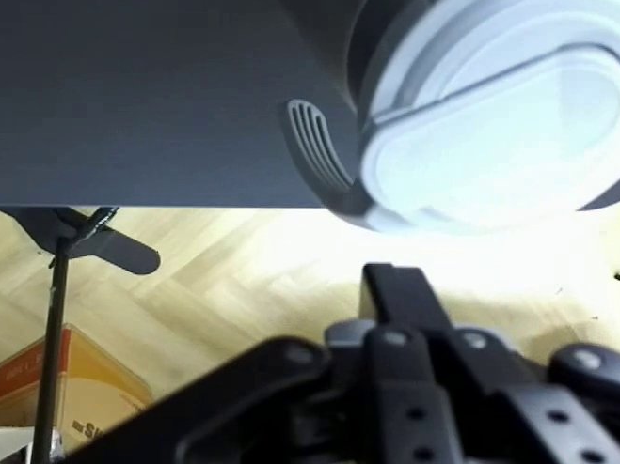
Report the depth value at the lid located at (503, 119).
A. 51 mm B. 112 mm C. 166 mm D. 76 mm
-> C. 166 mm
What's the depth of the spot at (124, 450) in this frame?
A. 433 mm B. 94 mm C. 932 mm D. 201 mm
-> B. 94 mm
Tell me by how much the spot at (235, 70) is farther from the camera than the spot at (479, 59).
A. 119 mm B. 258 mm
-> B. 258 mm
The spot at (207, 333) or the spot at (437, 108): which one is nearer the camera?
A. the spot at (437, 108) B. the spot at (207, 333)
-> A. the spot at (437, 108)
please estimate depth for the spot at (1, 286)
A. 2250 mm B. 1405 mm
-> B. 1405 mm
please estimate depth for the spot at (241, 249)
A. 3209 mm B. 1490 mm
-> B. 1490 mm
